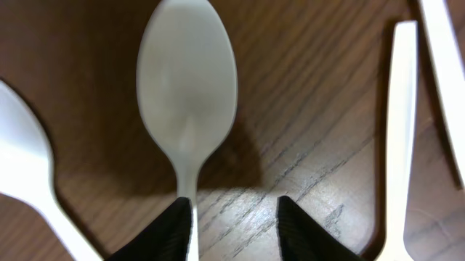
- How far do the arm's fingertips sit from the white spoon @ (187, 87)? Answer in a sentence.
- The straight-line distance between the gripper tips and the white spoon is 2.2 inches.
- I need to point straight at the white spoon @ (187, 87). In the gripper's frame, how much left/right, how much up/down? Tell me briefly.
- It's 0.7 inches left and 1.8 inches up.
